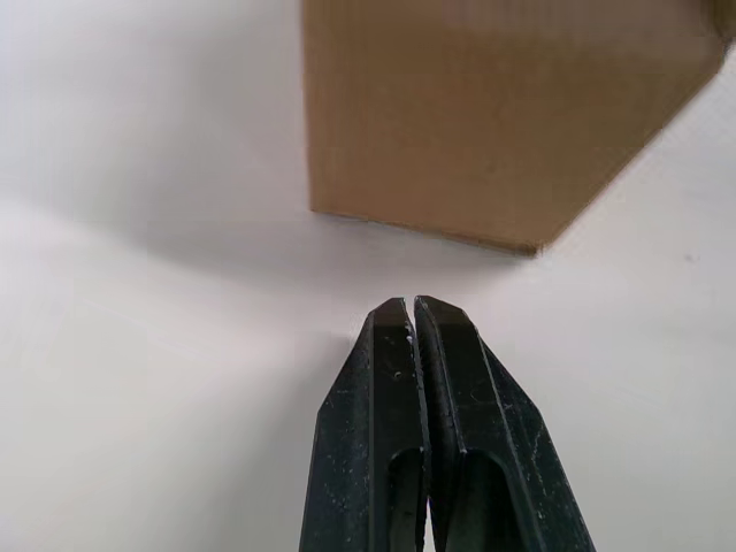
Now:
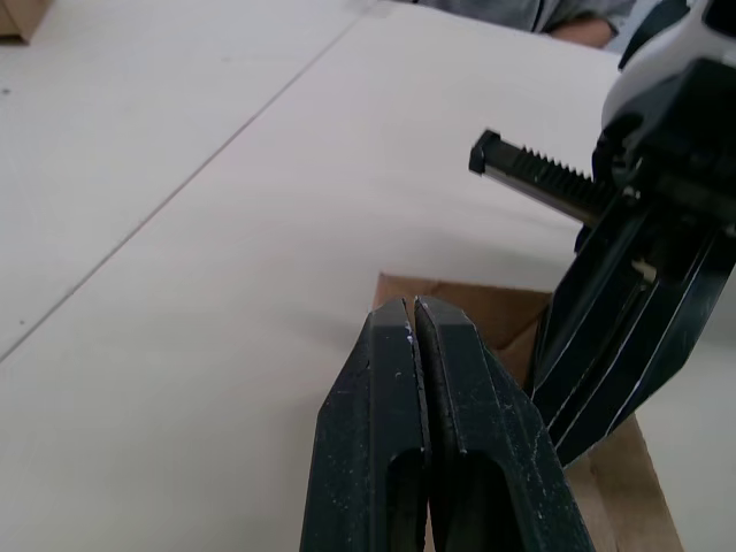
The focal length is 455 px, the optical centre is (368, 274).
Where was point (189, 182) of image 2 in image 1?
out of view
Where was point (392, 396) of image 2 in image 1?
on the gripper
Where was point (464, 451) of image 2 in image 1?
on the gripper
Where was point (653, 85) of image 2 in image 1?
out of view
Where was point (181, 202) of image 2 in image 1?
out of view
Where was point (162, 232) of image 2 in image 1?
out of view
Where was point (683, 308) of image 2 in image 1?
moved
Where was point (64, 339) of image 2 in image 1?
out of view
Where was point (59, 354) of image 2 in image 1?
out of view
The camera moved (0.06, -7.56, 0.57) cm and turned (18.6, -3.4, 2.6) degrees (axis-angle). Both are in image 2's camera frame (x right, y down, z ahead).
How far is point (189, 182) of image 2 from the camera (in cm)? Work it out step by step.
Match in image 1: out of view, so can't triangulate
Depth by eye ~ 26.4 cm
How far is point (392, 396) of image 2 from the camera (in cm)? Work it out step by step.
Match in image 1: it moves with the camera, so can't triangulate
Depth by eye ~ 6.3 cm
